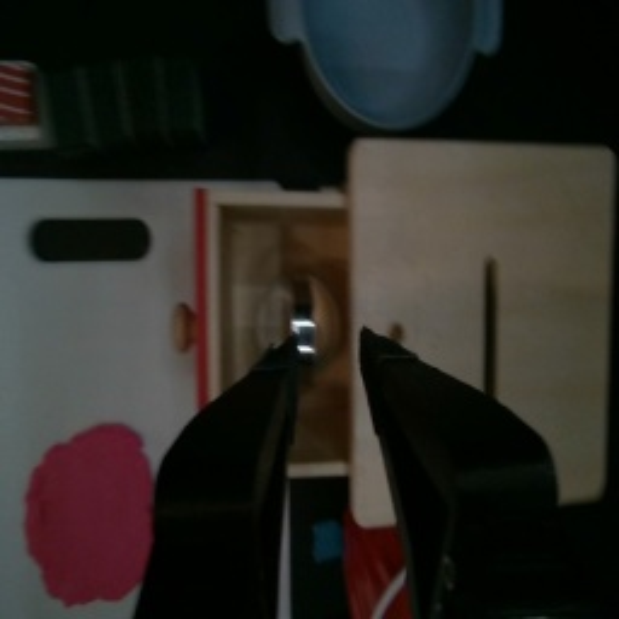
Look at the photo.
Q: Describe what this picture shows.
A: In a dim view from above, two dark gripper fingers point at a wooden box with a red front and a shiny object inside, with a pale wooden board, a blue-grey bowl and a white board with a pink patch around it.
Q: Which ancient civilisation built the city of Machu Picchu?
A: The Inca built Machu Picchu in the 15th century.
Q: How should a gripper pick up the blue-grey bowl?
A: Grip it gently by a side handle and keep it level.
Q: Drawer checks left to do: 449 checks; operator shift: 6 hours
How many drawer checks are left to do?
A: 449 checks
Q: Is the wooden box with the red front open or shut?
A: It is open, with part of its inside showing.
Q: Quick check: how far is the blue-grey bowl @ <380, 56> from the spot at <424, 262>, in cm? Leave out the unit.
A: 17.7
